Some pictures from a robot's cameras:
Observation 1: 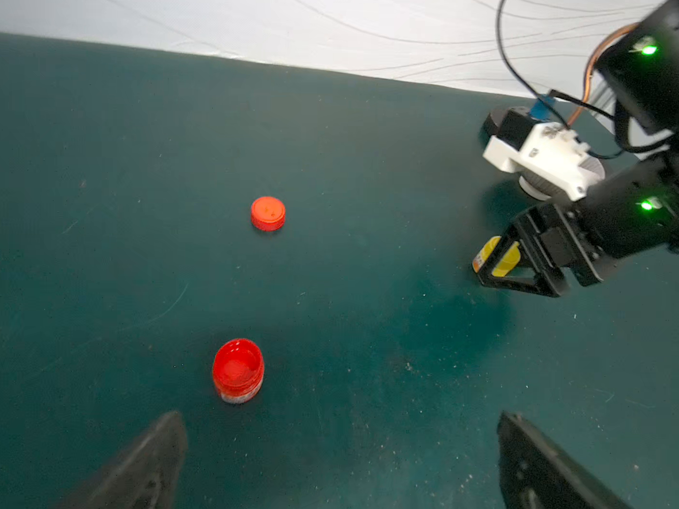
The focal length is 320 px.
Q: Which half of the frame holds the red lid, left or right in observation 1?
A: left
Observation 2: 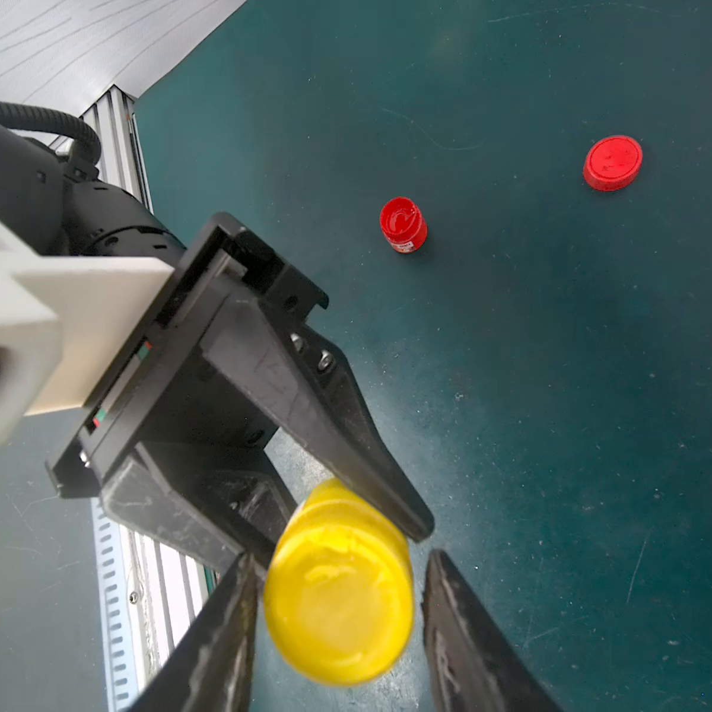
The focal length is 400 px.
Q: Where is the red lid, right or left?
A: right
